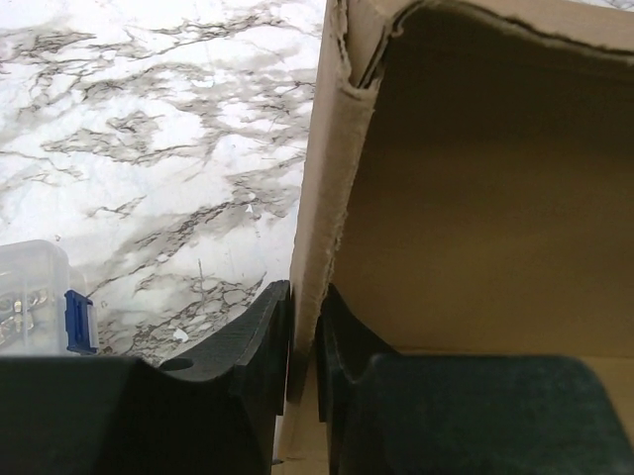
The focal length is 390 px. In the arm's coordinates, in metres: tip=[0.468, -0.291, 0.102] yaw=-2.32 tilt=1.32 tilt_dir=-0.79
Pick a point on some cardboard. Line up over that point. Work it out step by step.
Cardboard: at (482, 187)
Going straight down, the gripper lands at: (302, 291)
Gap right in the image ≈ 0.064 m
Gap up in the image ≈ 0.034 m
Image right, in the arm's axes = (cos(yaw), sin(yaw)) = (cos(-2.32), sin(-2.32)) = (-0.681, -0.732)
Image up, in the arm's axes = (-sin(yaw), cos(yaw)) = (0.732, -0.681)
Move = gap right × image right + gap up × image up = 0.064 × (-0.681, -0.732) + 0.034 × (0.732, -0.681) = (-0.019, -0.070) m
Goal = tip + move = (0.468, -0.291) + (-0.019, -0.070) = (0.449, -0.361) m
Length of the move = √((-0.019)² + (-0.070)²) = 0.073 m
Lined up before moving (within 0.02 m)? 0.073 ≥ 0.02, so no
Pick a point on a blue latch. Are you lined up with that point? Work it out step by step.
Blue latch: at (77, 319)
Going straight down, the gripper lands at: (302, 291)
Gap right in the image ≈ -0.098 m
Gap up in the image ≈ -0.004 m
Image right, in the arm's axes = (cos(yaw), sin(yaw)) = (cos(-2.32), sin(-2.32)) = (-0.681, -0.732)
Image up, in the arm's axes = (-sin(yaw), cos(yaw)) = (0.732, -0.681)
Move = gap right × image right + gap up × image up = -0.098 × (-0.681, -0.732) + (-0.004) × (0.732, -0.681) = (0.064, 0.074) m
Goal = tip + move = (0.468, -0.291) + (0.064, 0.074) = (0.532, -0.217) m
Length of the move = √(0.064² + 0.074²) = 0.098 m
Lined up (within 0.02 m)? 0.098 ≥ 0.02, so no
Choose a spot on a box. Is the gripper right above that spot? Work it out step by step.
Box: at (47, 317)
Going straight down, the gripper lands at: (302, 291)
Gap right in the image ≈ -0.127 m
Gap up in the image ≈ 0.004 m
Image right, in the arm's axes = (cos(yaw), sin(yaw)) = (cos(-2.32), sin(-2.32)) = (-0.681, -0.732)
Image up, in the arm's axes = (-sin(yaw), cos(yaw)) = (0.732, -0.681)
Move = gap right × image right + gap up × image up = -0.127 × (-0.681, -0.732) + 0.004 × (0.732, -0.681) = (0.089, 0.090) m
Goal = tip + move = (0.468, -0.291) + (0.089, 0.090) = (0.557, -0.201) m
Length of the move = √(0.089² + 0.090²) = 0.127 m
Lined up (within 0.02 m)? 0.127 ≥ 0.02, so no
